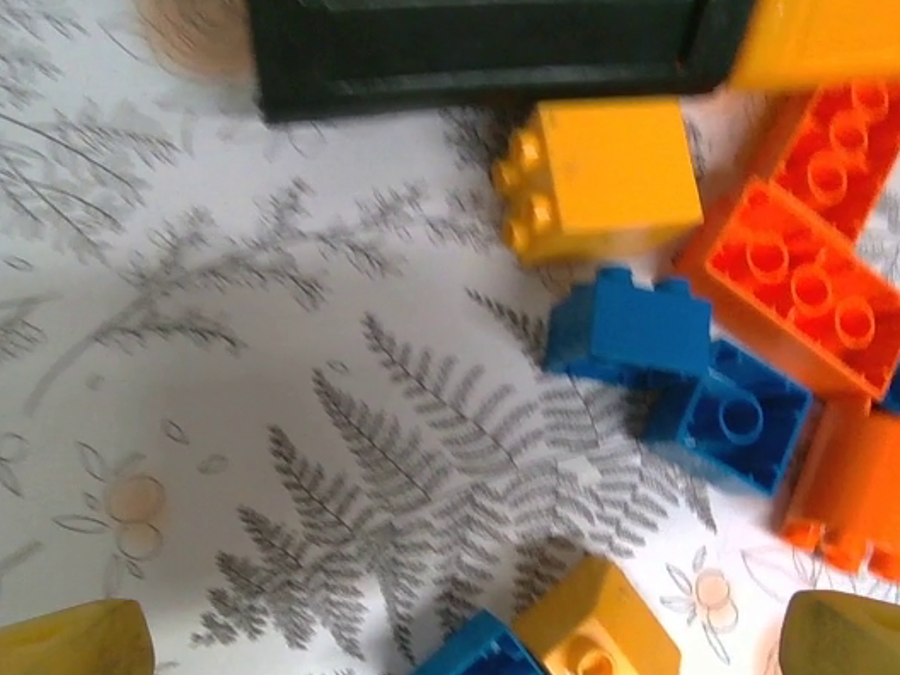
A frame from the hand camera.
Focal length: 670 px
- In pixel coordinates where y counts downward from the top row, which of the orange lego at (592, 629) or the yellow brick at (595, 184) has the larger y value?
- The orange lego
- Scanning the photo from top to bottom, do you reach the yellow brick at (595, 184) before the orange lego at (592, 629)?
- Yes
